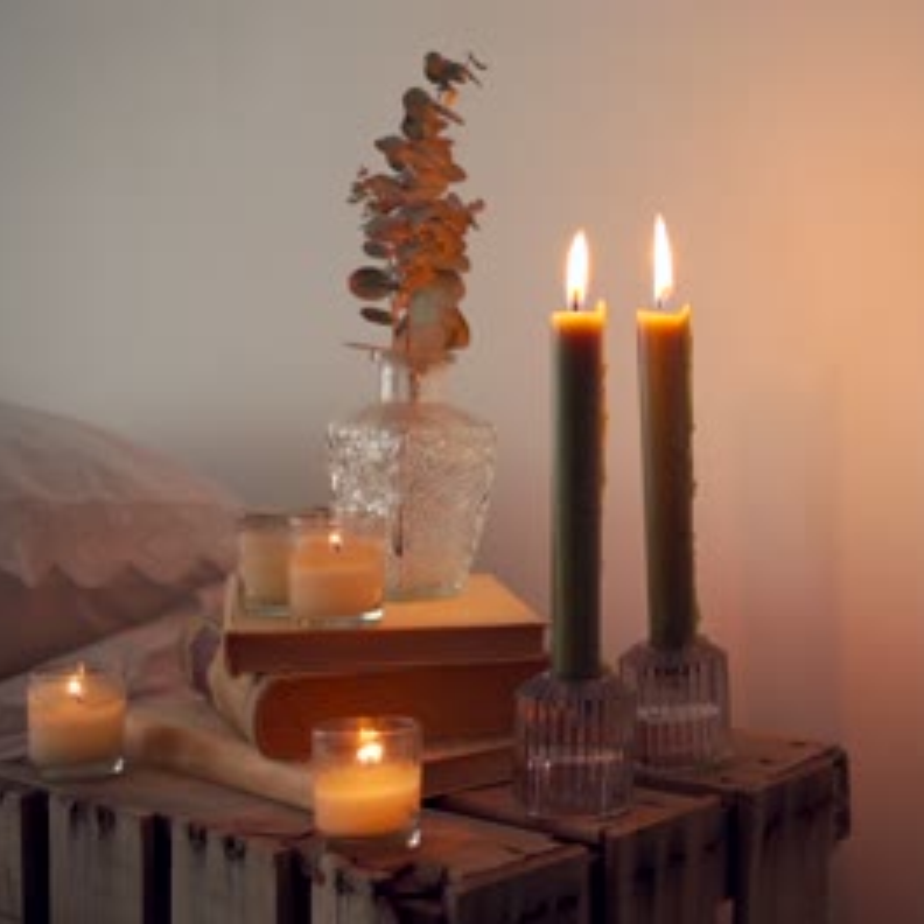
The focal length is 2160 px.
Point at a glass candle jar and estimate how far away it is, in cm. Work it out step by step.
Location: (365, 778)
Edge pixels: (358, 719), (372, 841)
Size in pixels = √((372 − 358)² + (841 − 719)²) = 123 px
True size ≈ 5.3 cm
Depth = focal length × true size ÷ size in pixels = 2160 × 5.3 ÷ 123 = 93.1 cm
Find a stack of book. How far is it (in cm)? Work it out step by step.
Location: (386, 673)
Edge pixels: (211, 684), (547, 663)
Size in pixels = √((547 − 211)² + (684 − 663)²) = 337 px
True size ≈ 16.3 cm
Depth = focal length × true size ÷ size in pixels = 2160 × 16.3 ÷ 337 = 104.5 cm
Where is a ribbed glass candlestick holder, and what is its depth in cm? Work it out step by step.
Location: (575, 747)
Edge pixels: (572, 817), (579, 680)
Size in pixels = √((579 − 572)² + (817 − 680)²) = 137 px
True size ≈ 6.2 cm
Depth = focal length × true size ÷ size in pixels = 2160 × 6.2 ÷ 137 = 97.8 cm
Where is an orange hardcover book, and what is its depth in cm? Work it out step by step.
Location: (372, 694)
Edge pixels: (215, 705), (547, 663)
Size in pixels = √((547 − 215)² + (705 − 663)²) = 335 px
True size ≈ 16.1 cm
Depth = focal length × true size ÷ size in pixels = 2160 × 16.1 ÷ 335 = 103.8 cm
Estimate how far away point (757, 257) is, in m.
1.319
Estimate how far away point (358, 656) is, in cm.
103.8
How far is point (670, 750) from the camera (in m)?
1.055
